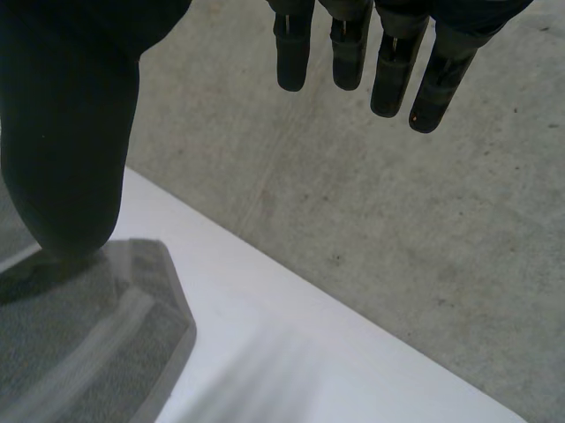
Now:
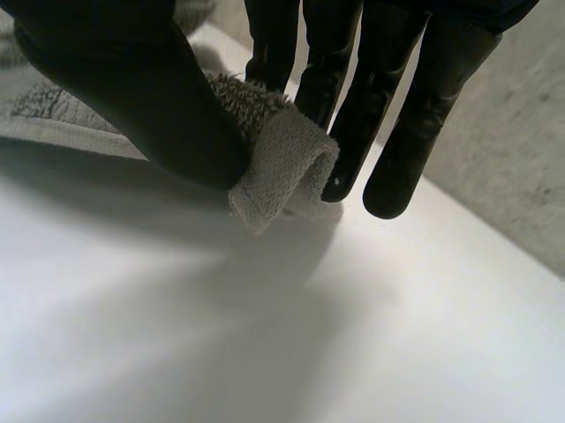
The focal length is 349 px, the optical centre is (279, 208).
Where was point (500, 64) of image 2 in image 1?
[297, 177]
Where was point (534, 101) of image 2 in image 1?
[320, 201]
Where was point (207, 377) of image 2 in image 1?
out of view
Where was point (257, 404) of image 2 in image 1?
out of view
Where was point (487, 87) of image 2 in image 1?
[293, 191]
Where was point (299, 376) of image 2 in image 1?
out of view
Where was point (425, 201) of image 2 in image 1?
[266, 276]
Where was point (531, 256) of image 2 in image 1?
[338, 300]
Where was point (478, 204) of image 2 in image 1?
[302, 269]
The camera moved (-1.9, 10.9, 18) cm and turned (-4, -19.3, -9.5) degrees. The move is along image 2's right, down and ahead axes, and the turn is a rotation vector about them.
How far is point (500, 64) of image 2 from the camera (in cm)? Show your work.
Match in image 1: (297, 177)
Lens distortion: small
With the camera's turn undone = (297, 177) rotated by (4, 19.3, 9.5) degrees = (430, 163)
Shift in y = 163 - 64 = 99 px
Pixels from centre = 163 - 208 = -45 px
Depth = (focal length * move down - pixels from centre * move ahead) / shift = (349 * 10.9 - (-45) * 18) / 99 = (3804.1 - (-810)) / 99 = 4614.1 / 99 = 46.6 cm
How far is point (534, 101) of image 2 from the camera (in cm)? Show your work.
Match in image 1: (320, 201)
Lens distortion: small
With the camera's turn undone = (320, 201) rotated by (4, 19.3, 9.5) degrees = (452, 193)
Shift in y = 193 - 101 = 92 px
Pixels from centre = 193 - 208 = -15 px
Depth = (focal length * move down - pixels from centre * move ahead) / shift = (349 * 10.9 - (-15) * 18) / 92 = (3804.1 - (-270)) / 92 = 4074.1 / 92 = 44.3 cm
